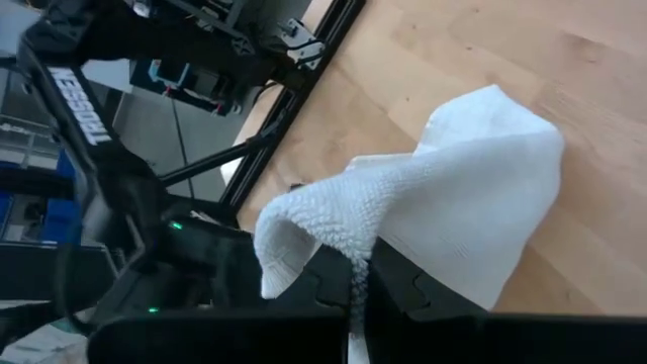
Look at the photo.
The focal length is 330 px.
Input: the surface at (547,226) further from lens than the surface at (291,118)
Output: No.
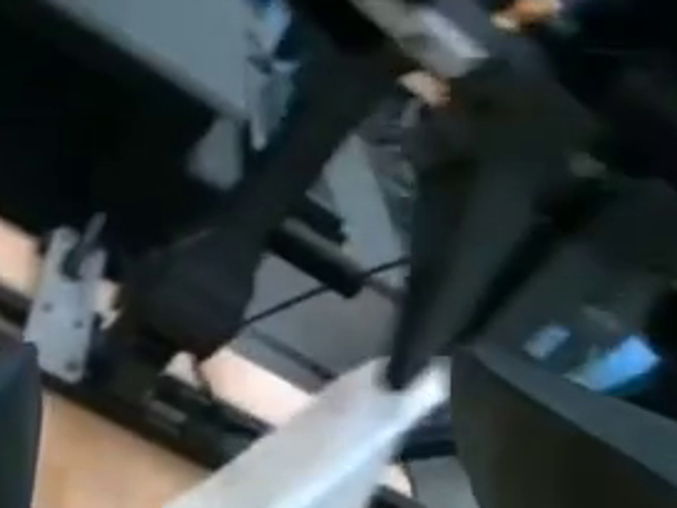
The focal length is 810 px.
Input: the surface at (185,3) further from lens than the surface at (165,439)
Output: Yes.
